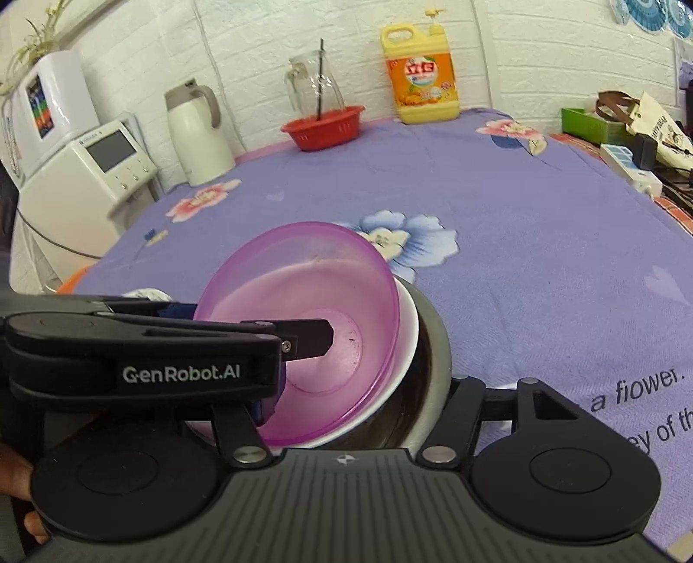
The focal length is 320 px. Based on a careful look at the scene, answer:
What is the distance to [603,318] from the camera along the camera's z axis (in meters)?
0.16

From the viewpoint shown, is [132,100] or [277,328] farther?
[132,100]

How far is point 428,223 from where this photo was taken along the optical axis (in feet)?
0.96

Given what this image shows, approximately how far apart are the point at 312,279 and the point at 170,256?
0.34 metres

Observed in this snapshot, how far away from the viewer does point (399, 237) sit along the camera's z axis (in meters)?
0.28

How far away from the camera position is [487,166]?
36.6 centimetres

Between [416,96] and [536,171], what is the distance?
381mm

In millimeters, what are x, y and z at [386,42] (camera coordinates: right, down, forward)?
(83, -510, 541)

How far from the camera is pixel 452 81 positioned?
565mm

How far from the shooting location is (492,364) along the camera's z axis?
161 mm

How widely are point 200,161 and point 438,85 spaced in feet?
1.83

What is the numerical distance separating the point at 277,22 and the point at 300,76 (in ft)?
0.73

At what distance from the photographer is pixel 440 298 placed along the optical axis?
213 millimetres

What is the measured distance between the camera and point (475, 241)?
252mm

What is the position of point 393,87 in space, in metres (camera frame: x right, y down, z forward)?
(0.101, -0.424, 0.602)

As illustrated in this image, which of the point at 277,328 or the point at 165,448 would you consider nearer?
the point at 165,448

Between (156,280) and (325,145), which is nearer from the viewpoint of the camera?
(156,280)
